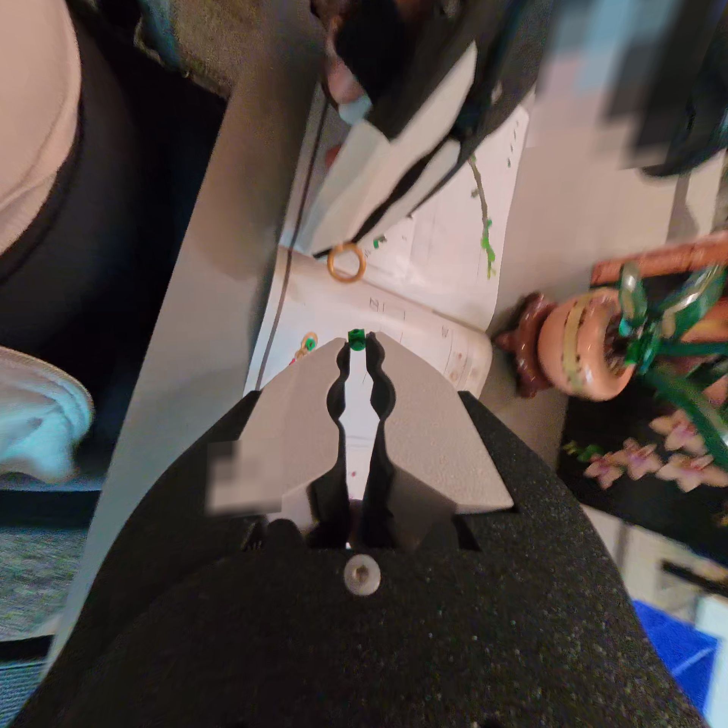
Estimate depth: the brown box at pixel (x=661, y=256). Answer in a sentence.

The brown box at pixel (x=661, y=256) lies at roughly 294 millimetres from the camera.

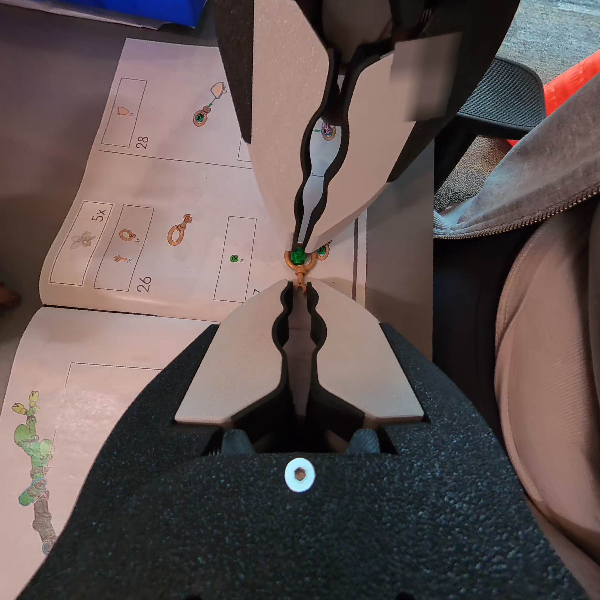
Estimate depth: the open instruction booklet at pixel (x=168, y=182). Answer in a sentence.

The open instruction booklet at pixel (x=168, y=182) lies at roughly 157 millimetres from the camera.

